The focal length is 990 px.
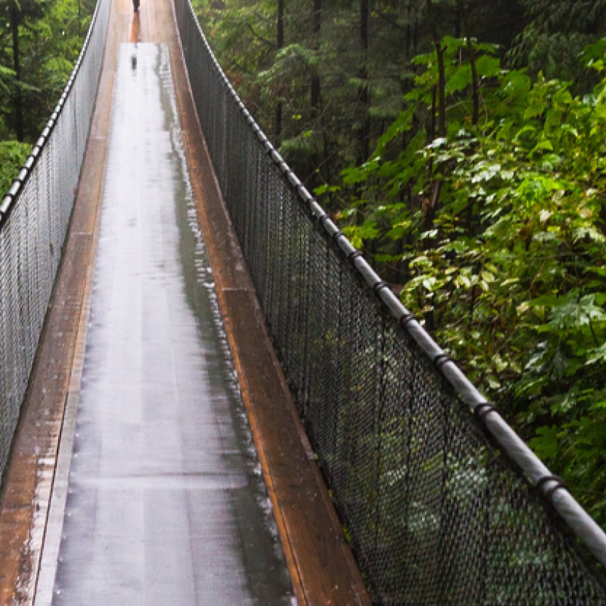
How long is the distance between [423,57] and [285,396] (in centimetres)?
409

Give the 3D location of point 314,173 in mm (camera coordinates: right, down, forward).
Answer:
(168, -2332, 17873)

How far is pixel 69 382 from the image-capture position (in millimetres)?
7129

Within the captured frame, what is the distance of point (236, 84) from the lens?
78.1ft

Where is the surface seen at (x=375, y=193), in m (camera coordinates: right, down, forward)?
(1.06, -1.68, 15.29)

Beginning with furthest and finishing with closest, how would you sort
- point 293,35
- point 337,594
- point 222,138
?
point 293,35, point 222,138, point 337,594

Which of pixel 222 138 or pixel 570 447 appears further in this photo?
pixel 222 138

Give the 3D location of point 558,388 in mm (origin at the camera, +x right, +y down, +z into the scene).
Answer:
(1390, 469, 5822)

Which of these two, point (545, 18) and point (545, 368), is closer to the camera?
point (545, 368)

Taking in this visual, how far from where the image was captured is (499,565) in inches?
131

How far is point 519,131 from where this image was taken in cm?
613

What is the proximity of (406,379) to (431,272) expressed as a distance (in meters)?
1.78

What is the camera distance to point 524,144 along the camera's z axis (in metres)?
7.11

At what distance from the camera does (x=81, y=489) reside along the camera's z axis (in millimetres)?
5710

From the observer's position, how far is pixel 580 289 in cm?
542

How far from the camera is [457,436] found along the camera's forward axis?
12.0 feet

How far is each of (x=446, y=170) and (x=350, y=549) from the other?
4791mm

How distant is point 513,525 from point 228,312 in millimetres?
5695

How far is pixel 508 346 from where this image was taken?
5.54m

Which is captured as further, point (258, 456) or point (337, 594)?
point (258, 456)

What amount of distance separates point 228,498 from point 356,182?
11.2 feet

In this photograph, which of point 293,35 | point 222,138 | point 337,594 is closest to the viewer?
point 337,594

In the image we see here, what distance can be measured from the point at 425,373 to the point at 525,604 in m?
1.10
